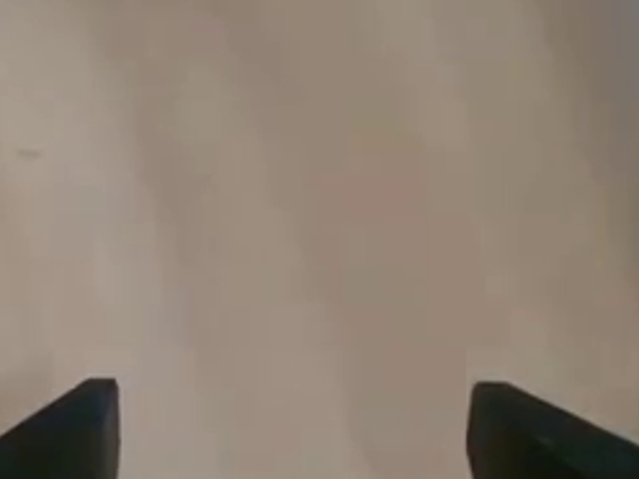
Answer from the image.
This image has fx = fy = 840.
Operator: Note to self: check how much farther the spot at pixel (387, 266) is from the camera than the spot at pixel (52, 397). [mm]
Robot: 65
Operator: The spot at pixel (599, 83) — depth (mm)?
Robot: 410
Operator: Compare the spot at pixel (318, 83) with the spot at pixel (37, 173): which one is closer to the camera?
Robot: spot at pixel (37, 173)
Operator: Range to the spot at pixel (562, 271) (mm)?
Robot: 372
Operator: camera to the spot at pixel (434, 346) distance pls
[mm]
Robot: 338
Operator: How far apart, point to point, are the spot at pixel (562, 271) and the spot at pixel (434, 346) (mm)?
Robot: 73
